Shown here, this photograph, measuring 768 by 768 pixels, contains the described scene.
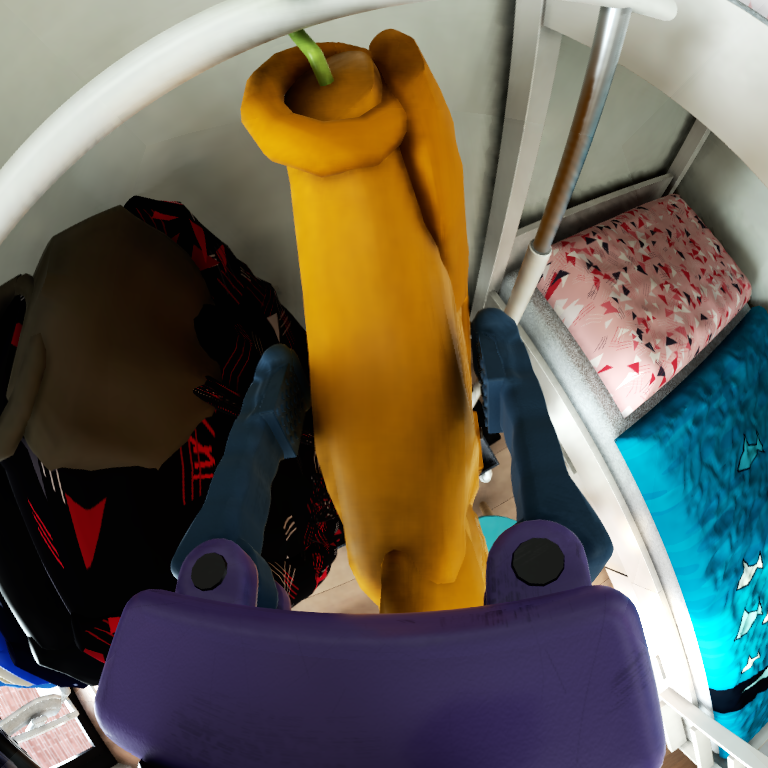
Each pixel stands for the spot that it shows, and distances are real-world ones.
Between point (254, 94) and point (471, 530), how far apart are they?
204mm

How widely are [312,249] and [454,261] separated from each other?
6.6 cm

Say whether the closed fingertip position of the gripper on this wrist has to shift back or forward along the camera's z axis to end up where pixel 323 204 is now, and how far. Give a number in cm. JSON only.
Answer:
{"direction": "back", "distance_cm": 3.5}

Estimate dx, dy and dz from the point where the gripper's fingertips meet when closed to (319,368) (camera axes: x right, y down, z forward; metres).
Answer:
(-0.021, 0.005, -0.026)

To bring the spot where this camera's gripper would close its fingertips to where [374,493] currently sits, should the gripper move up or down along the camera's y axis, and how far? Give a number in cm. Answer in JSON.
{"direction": "down", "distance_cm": 4.4}

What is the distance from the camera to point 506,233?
782mm

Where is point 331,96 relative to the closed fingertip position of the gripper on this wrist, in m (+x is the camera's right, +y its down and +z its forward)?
(-0.019, -0.090, -0.043)

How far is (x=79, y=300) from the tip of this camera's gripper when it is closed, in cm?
17.4

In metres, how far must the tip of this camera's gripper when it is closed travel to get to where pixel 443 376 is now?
0.032

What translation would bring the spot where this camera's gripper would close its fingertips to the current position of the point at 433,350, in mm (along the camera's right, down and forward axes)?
(14, -1, -29)

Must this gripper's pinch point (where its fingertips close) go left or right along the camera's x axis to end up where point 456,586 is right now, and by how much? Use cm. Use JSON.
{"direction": "right", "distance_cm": 2.7}

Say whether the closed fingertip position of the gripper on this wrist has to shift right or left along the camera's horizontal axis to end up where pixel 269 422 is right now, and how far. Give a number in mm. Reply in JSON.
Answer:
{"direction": "left", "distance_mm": 37}

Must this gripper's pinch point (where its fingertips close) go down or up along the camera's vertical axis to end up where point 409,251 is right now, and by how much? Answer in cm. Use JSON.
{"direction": "up", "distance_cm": 3.2}

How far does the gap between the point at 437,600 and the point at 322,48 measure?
0.777 feet

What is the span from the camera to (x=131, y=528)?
0.178 m

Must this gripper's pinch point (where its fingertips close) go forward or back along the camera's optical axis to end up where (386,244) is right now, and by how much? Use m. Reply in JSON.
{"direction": "back", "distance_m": 0.034}

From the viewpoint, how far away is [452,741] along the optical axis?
2.3cm

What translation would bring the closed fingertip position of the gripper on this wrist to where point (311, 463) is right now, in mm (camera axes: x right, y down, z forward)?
(-122, 143, 436)

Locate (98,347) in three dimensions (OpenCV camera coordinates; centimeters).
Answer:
(-16.2, -2.1, 15.3)

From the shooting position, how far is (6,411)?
10.0cm
